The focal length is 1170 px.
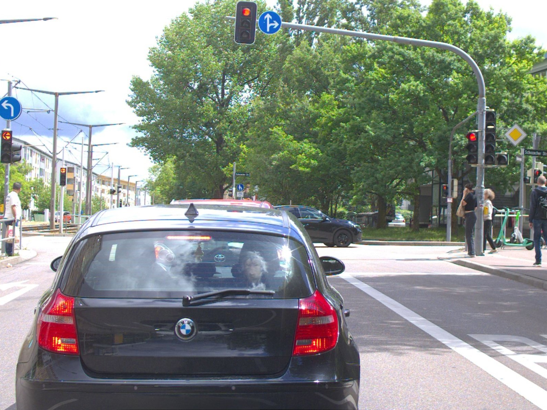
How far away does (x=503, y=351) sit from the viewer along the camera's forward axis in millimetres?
11704

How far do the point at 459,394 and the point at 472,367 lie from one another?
150cm

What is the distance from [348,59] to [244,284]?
68.4 meters

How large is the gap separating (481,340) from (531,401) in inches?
149

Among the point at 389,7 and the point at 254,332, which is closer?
the point at 254,332

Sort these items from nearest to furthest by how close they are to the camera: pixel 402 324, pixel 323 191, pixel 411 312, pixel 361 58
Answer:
pixel 402 324 < pixel 411 312 < pixel 361 58 < pixel 323 191

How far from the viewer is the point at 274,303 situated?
5.47 meters

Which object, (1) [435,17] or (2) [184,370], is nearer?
(2) [184,370]

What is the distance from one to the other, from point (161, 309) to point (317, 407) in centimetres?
86

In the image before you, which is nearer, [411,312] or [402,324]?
[402,324]

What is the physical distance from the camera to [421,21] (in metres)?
59.2

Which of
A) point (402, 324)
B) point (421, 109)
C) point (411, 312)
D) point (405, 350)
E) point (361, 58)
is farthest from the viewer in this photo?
point (361, 58)

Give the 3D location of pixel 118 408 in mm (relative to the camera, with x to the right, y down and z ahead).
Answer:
(-703, 913, 5289)

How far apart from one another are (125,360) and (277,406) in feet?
2.46

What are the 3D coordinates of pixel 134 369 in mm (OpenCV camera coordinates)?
(-638, 750, 5355)

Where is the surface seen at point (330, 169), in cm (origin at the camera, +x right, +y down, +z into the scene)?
(329, -202, 6730)

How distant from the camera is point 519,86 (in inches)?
2272

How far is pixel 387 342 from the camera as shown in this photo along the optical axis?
12206 millimetres

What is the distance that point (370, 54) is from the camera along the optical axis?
199ft

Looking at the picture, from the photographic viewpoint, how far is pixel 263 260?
267 inches

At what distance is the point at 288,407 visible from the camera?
527 cm

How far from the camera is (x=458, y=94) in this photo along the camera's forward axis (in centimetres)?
5671

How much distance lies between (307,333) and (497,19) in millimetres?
58076
